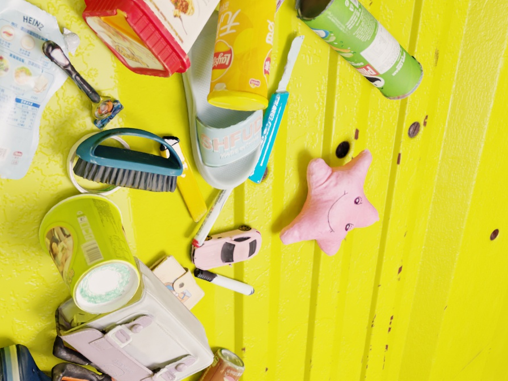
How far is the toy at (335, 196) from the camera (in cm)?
85.9
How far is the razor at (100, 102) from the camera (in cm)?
59.4
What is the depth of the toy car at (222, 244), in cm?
81.1
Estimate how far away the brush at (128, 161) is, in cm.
64.2
